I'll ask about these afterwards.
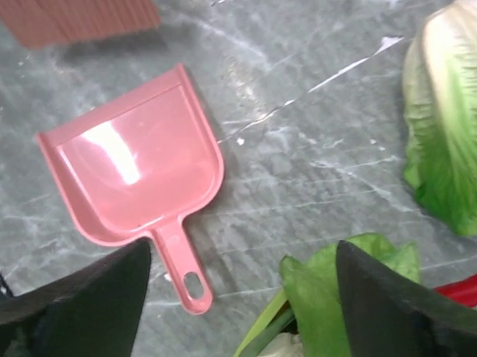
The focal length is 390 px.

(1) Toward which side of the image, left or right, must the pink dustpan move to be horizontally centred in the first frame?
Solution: Right.
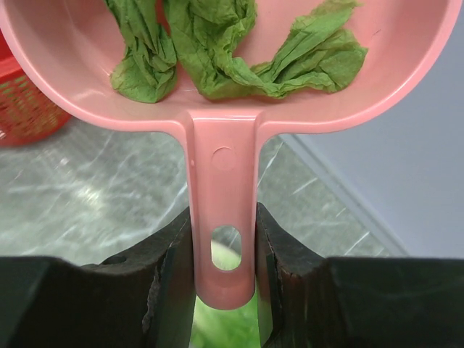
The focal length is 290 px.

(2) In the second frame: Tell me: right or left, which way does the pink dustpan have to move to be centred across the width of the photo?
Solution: Right.
